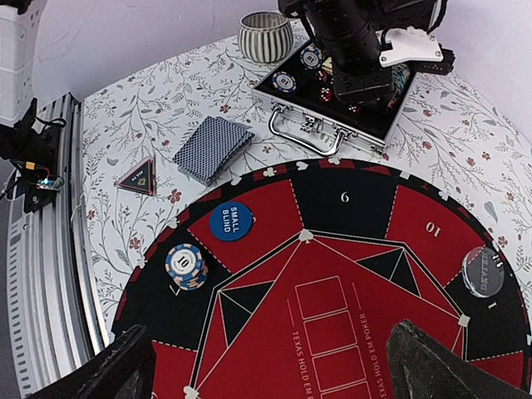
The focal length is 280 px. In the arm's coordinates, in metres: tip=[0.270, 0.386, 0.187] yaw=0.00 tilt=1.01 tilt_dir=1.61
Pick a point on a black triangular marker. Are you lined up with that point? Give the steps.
Black triangular marker: at (139, 180)
Going straight down, the gripper lands at: (283, 352)
Gap right in the picture ~ -0.183 m
Gap up in the picture ~ 0.206 m
Picture right, in the arm's axes = (cos(yaw), sin(yaw)) = (cos(0.00), sin(0.00)) = (1.000, 0.000)
Picture up, in the arm's axes = (-sin(yaw), cos(yaw)) = (0.000, 1.000)
Move = gap right * picture right + gap up * picture up = -0.183 * (1.000, 0.000) + 0.206 * (0.000, 1.000) = (-0.183, 0.206) m
New position = tip + move = (0.270, 0.386) + (-0.183, 0.206) = (0.087, 0.592) m
Length of the move = sqrt((-0.183)**2 + 0.206**2) = 0.276 m
Lined up (within 0.02 m)? 0.276 >= 0.02, so no
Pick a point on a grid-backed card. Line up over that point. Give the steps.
Grid-backed card: at (219, 140)
Going straight down, the gripper lands at: (283, 352)
Gap right in the picture ~ -0.070 m
Gap up in the picture ~ 0.246 m
Picture right, in the arm's axes = (cos(yaw), sin(yaw)) = (cos(0.00), sin(0.00)) = (1.000, 0.000)
Picture up, in the arm's axes = (-sin(yaw), cos(yaw)) = (0.000, 1.000)
Move = gap right * picture right + gap up * picture up = -0.070 * (1.000, 0.000) + 0.246 * (0.000, 1.000) = (-0.070, 0.246) m
New position = tip + move = (0.270, 0.386) + (-0.070, 0.246) = (0.200, 0.632) m
Length of the move = sqrt((-0.070)**2 + 0.246**2) = 0.256 m
Lined up already (within 0.02 m)? 0.256 >= 0.02, so no
